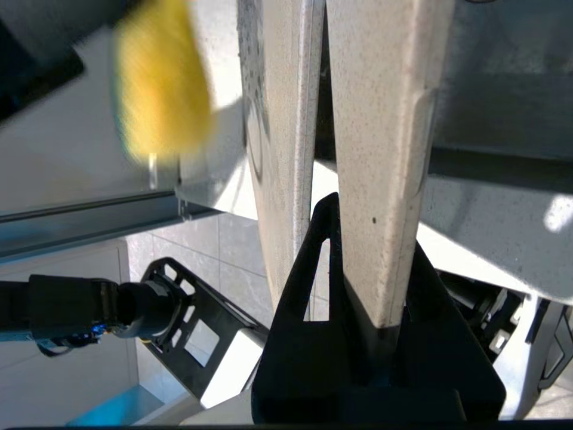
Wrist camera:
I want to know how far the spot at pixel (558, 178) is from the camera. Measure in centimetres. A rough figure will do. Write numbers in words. Thirty-eight centimetres.
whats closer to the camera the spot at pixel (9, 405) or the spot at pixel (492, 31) The spot at pixel (492, 31).
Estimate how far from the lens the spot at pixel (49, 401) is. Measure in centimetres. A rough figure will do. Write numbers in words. Two hundred fifty-three centimetres.
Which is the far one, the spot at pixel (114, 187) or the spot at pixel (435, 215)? The spot at pixel (114, 187).
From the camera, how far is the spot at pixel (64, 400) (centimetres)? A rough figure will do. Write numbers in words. Two hundred sixty centimetres.
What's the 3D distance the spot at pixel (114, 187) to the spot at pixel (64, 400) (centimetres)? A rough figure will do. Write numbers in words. Two hundred sixty-two centimetres.
